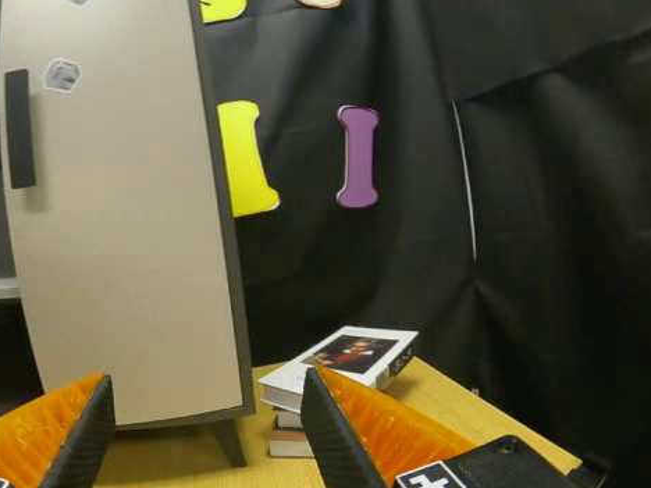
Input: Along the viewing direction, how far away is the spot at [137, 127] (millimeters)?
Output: 349 millimeters
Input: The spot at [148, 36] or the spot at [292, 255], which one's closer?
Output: the spot at [148, 36]
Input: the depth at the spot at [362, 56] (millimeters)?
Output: 955 millimeters
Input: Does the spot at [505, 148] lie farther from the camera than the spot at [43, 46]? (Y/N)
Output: Y
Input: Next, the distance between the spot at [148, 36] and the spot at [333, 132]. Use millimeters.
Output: 643 millimeters
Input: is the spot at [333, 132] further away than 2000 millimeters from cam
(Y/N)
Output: N
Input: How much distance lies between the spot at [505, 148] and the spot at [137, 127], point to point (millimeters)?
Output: 874 millimeters
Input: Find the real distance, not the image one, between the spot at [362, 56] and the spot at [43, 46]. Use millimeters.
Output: 814 millimeters
